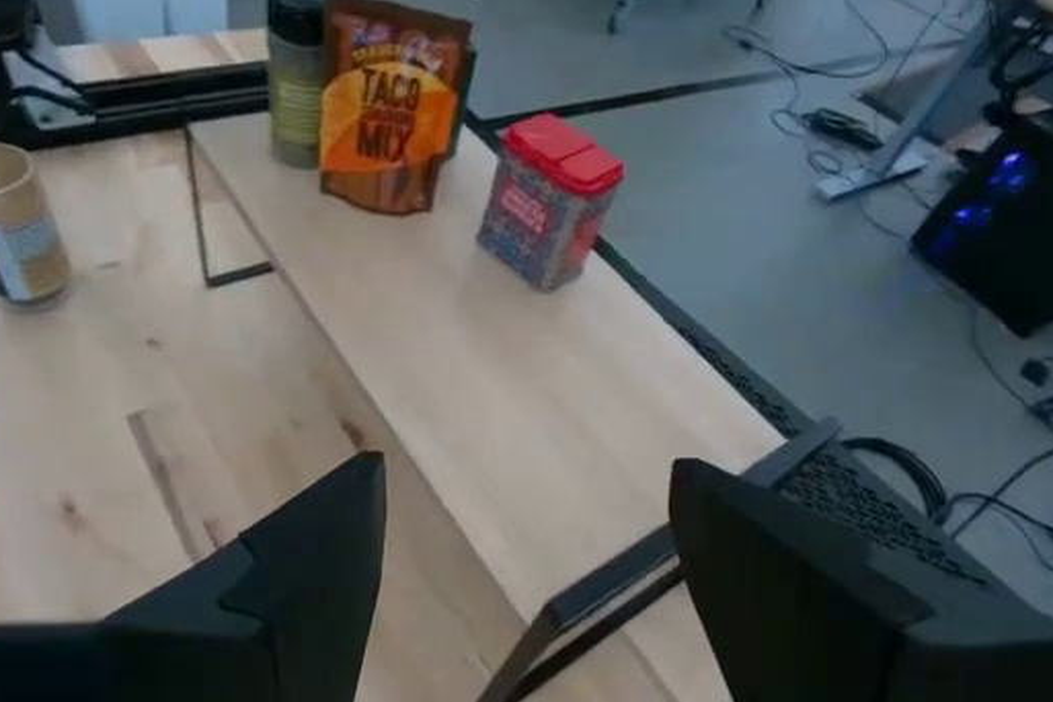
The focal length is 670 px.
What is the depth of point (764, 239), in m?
2.124
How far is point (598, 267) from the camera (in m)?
0.442
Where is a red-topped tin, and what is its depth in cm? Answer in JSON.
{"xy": [563, 152], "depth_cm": 37.2}
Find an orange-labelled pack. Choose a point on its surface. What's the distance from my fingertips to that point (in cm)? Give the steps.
Where the fingertips would meet: at (532, 482), depth ≈ 10.9 cm
Orange-labelled pack: at (395, 46), depth ≈ 36.5 cm
Ahead = object depth − fingertip depth = 36.5 − 10.9 = 25.6 cm
Right of the fingertips ≈ -5.1 cm
Down from the fingertips ≈ -19.6 cm
Distance = √(ahead² + right² + down²) = √(25.6² + (-5.1)² + (-19.6)²) = 32.6 cm
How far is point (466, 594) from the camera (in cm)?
43.5
